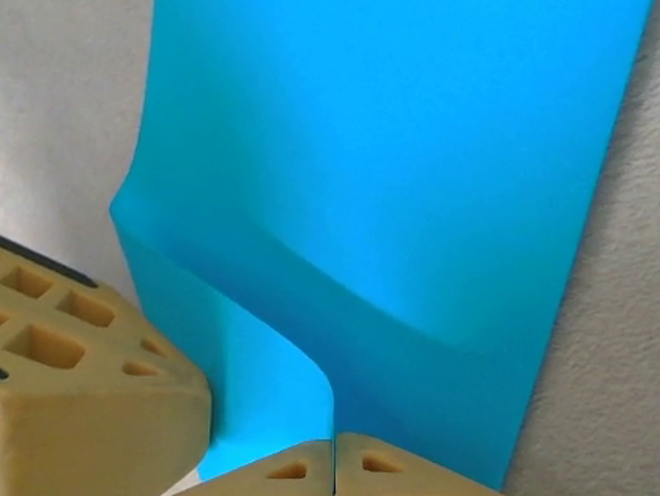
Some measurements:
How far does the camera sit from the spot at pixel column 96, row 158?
About 0.154 m.
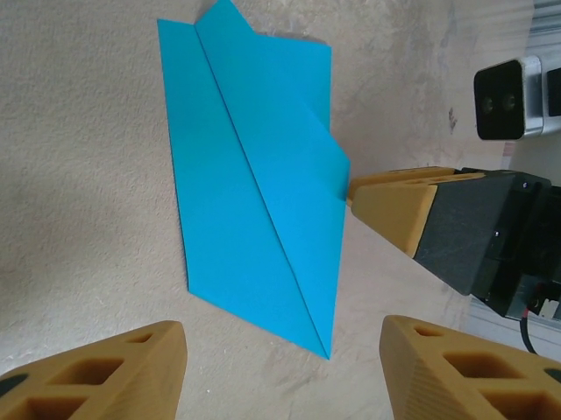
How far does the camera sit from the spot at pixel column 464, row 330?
About 0.620 m.
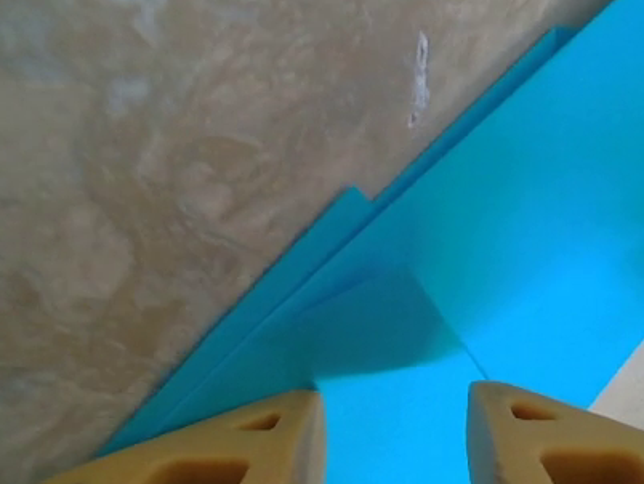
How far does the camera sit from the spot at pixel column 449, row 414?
About 0.115 m.
